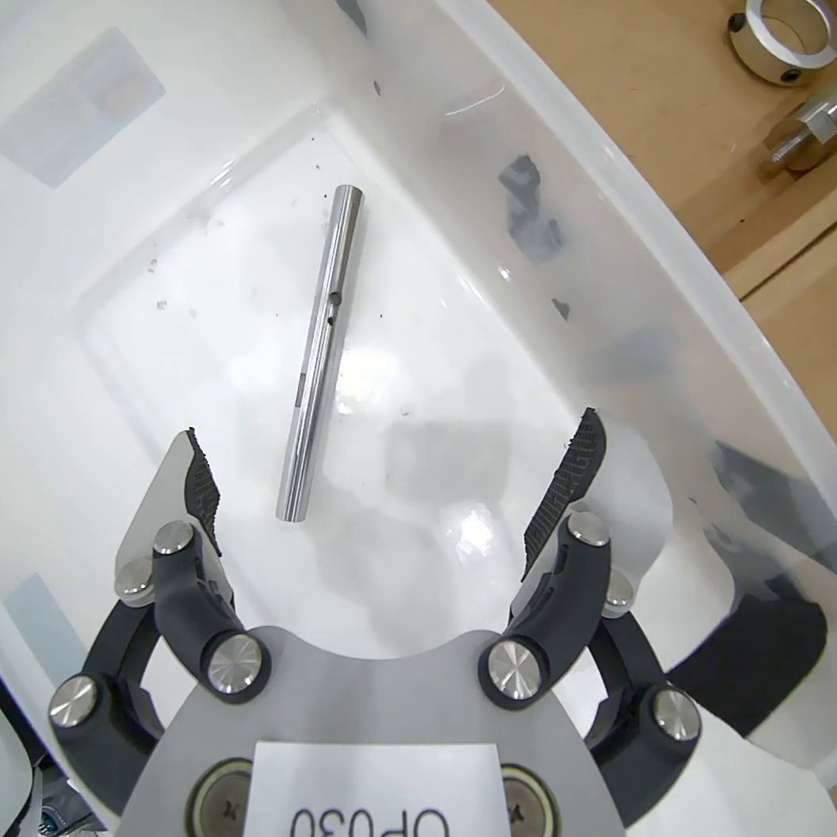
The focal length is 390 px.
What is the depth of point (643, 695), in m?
0.063
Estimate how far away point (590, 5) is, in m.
0.165
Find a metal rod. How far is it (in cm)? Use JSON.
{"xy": [322, 349], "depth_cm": 18.3}
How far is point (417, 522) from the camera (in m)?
0.176
